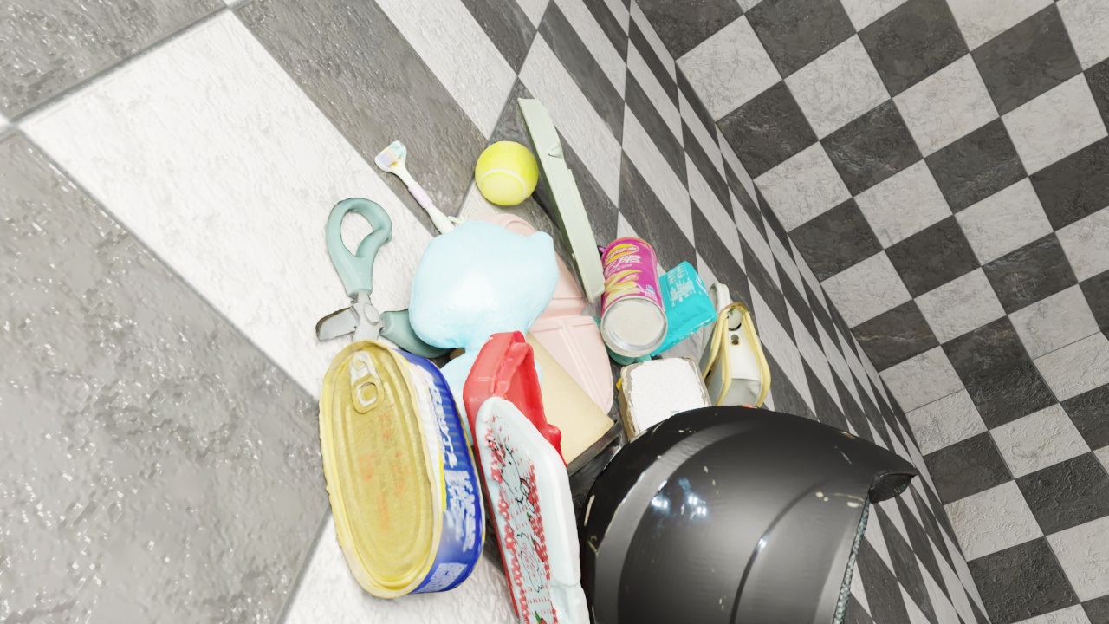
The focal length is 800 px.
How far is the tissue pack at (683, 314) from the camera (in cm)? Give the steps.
Edges: (686, 261), (651, 355)
True size across the line of sight ≈ 12.6 cm
Size in the image = √((686 − 651)² + (355 − 261)²) = 100 px
Distance from the camera = focal length × true size ÷ size in the image = 800 × 12.6 ÷ 100 = 100.8 cm
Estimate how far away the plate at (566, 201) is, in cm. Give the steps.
Edges: (529, 98), (600, 298)
True size across the line of sight ≈ 22.6 cm
Size in the image = √((600 − 529)² + (298 − 98)²) = 212 px
Distance from the camera = focal length × true size ÷ size in the image = 800 × 22.6 ÷ 212 = 85.3 cm
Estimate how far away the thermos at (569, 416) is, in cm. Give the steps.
Edges: (531, 333), (584, 495)
True size across the line of sight ≈ 13.2 cm
Size in the image = √((584 − 531)² + (495 − 333)²) = 170 px
Distance from the camera = focal length × true size ÷ size in the image = 800 × 13.2 ÷ 170 = 62.1 cm
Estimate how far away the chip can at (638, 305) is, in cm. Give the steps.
Edges: (634, 237), (633, 359)
True size across the line of sight ≈ 14.0 cm
Size in the image = √((634 − 633)² + (359 − 237)²) = 122 px
Distance from the camera = focal length × true size ÷ size in the image = 800 × 14.0 ÷ 122 = 91.8 cm
